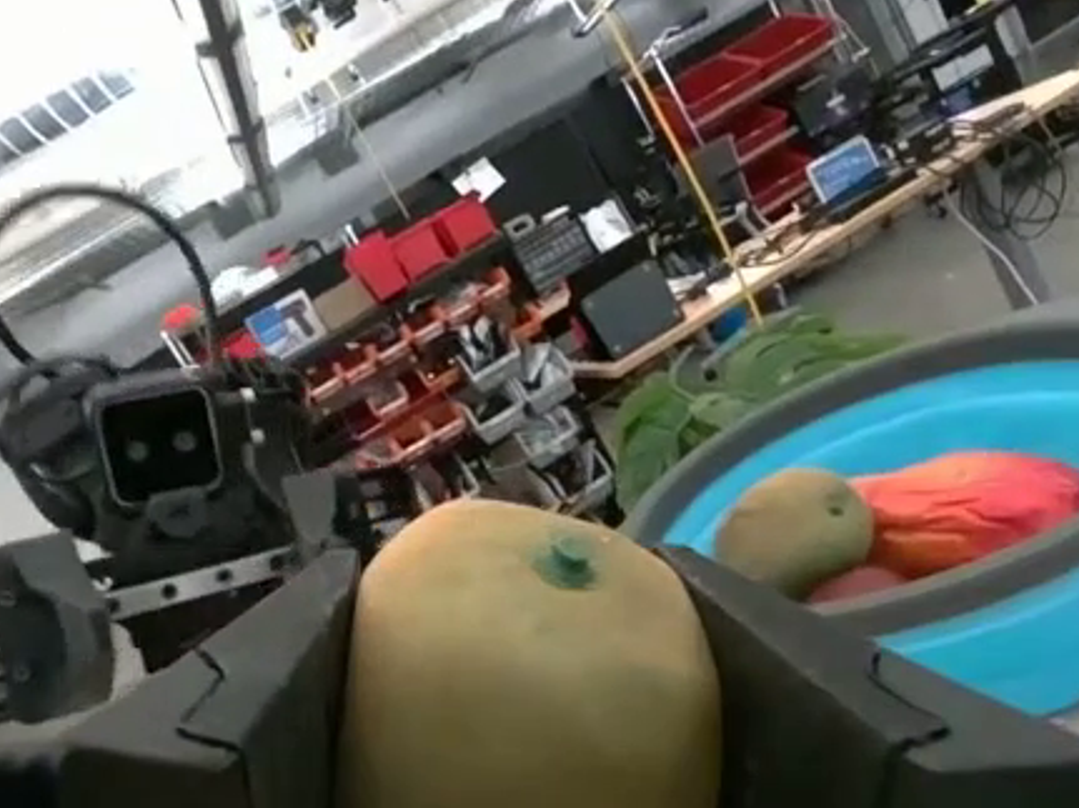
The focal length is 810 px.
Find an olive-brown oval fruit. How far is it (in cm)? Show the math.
Pixel: (534, 661)
Edge pixels: (346, 694), (719, 694)
Size in the image = 719 - 346 = 373 px
Physical size: about 3.9 cm
Depth = focal length * physical size / size in the image = 810 * 3.9 / 373 = 8.5 cm
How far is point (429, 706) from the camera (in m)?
0.079
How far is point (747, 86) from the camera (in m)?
4.474
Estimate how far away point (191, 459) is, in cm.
32.0
